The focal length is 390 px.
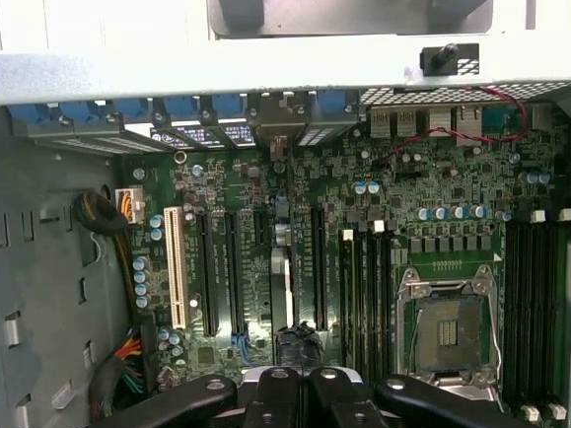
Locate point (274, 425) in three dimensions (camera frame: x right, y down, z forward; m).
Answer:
(-0.002, 0.044, 0.079)

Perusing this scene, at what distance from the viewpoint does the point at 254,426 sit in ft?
0.26

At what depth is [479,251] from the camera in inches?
11.31

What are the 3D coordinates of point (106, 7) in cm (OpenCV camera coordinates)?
(-13.1, -15.0, 28.1)

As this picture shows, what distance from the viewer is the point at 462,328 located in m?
0.29

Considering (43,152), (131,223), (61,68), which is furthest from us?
(131,223)

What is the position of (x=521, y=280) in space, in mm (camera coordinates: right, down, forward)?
(175, 49, 287)

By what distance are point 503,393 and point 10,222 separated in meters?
0.34

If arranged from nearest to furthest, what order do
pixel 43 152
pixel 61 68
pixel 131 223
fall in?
1. pixel 61 68
2. pixel 43 152
3. pixel 131 223

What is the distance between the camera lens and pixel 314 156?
27.8 centimetres

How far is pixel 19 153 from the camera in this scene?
0.17 metres

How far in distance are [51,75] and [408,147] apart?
22.4cm

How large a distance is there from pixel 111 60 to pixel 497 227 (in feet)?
0.90

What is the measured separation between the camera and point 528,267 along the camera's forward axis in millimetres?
287

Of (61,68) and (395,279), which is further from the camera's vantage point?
(395,279)

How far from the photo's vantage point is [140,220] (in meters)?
0.27

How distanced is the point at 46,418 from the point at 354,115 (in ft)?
0.66

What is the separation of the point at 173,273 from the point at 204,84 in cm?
17.2

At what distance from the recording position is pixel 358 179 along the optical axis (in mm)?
280

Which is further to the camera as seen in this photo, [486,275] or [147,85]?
[486,275]

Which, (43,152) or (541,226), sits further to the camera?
(541,226)

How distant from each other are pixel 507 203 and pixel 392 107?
12.0 cm

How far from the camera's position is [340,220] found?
282mm
